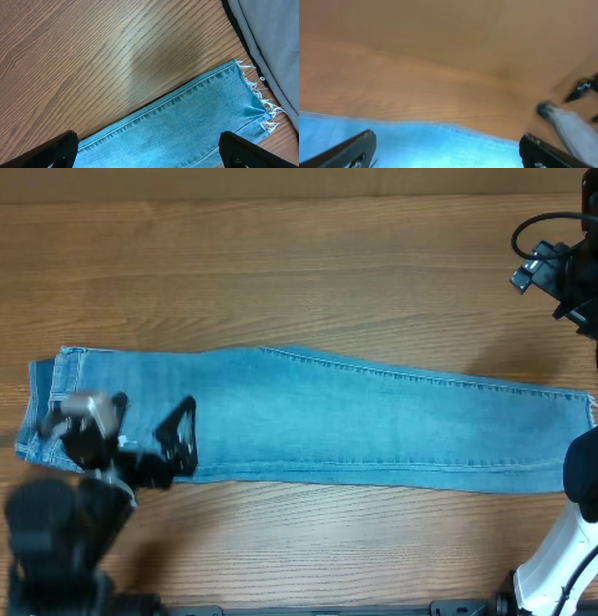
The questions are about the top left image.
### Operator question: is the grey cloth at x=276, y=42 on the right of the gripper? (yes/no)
yes

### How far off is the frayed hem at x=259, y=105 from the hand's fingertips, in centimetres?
around 27.1 centimetres

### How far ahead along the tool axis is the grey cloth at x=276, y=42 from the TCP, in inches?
around 6.8 inches

